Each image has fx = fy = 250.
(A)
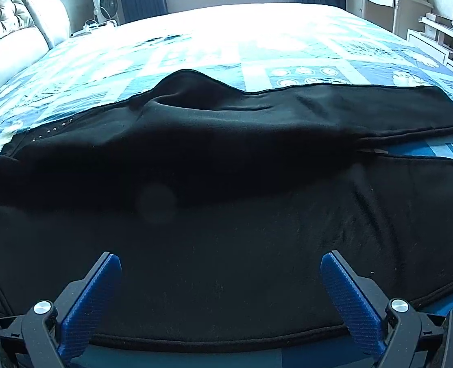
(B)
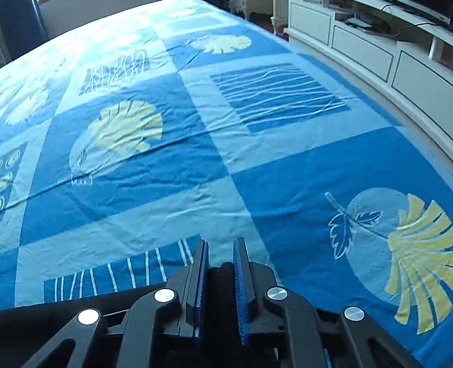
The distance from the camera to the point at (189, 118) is 0.28 m.
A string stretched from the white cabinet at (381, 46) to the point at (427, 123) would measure 0.45 m.
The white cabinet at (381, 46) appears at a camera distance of 0.93 m.
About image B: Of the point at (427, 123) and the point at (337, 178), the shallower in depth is the point at (337, 178).
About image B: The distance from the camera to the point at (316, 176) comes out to 0.21 m.
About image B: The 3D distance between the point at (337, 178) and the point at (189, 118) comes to 0.18 m.
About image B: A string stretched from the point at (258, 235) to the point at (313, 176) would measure 0.08 m.
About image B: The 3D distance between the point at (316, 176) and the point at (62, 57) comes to 0.84 m.
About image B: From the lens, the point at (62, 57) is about 0.61 m away.
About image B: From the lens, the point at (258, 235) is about 0.18 m away.
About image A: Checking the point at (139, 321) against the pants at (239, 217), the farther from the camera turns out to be the pants at (239, 217).
